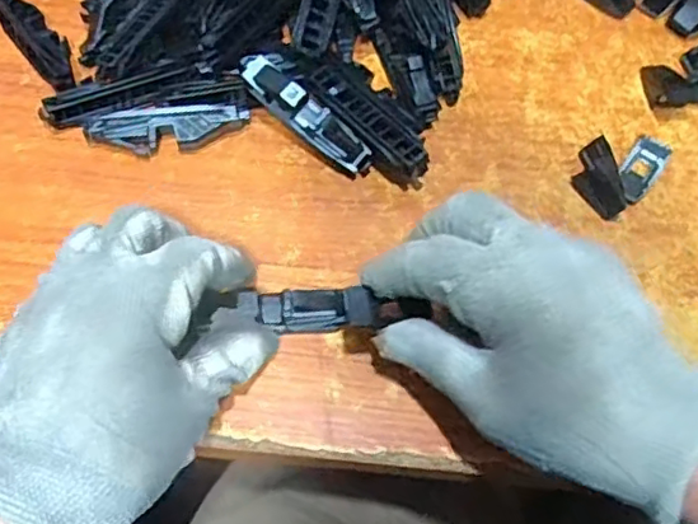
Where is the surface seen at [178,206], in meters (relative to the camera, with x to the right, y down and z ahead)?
(-0.085, -0.028, 0.356)

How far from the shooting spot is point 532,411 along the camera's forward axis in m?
0.25

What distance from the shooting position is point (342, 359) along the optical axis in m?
0.33

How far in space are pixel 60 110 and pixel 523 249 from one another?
0.805 ft

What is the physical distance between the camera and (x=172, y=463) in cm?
26.2

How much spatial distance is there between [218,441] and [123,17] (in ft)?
0.74

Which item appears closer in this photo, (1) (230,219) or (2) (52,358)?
(2) (52,358)

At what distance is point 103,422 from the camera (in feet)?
0.79

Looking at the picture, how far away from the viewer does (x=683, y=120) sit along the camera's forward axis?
40.3cm

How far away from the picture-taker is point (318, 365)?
330mm

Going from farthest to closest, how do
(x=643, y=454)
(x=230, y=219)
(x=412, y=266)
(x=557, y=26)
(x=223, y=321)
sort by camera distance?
1. (x=557, y=26)
2. (x=230, y=219)
3. (x=223, y=321)
4. (x=412, y=266)
5. (x=643, y=454)

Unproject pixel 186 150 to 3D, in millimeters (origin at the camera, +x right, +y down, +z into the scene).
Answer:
(-85, -58, 371)

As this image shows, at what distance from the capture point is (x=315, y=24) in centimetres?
37.6

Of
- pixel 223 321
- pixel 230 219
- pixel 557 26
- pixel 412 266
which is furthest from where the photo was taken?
pixel 557 26

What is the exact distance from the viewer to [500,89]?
0.40 metres

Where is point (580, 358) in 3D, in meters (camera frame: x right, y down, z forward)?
(0.078, 0.032, 0.245)

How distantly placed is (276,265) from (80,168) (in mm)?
115

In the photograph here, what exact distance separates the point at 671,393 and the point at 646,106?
211 millimetres

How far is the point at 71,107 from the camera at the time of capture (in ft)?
1.20

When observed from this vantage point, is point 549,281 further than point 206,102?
No

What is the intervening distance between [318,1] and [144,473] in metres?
0.25

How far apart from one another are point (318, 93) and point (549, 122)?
12.8 cm

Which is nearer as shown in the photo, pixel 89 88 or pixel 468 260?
pixel 468 260
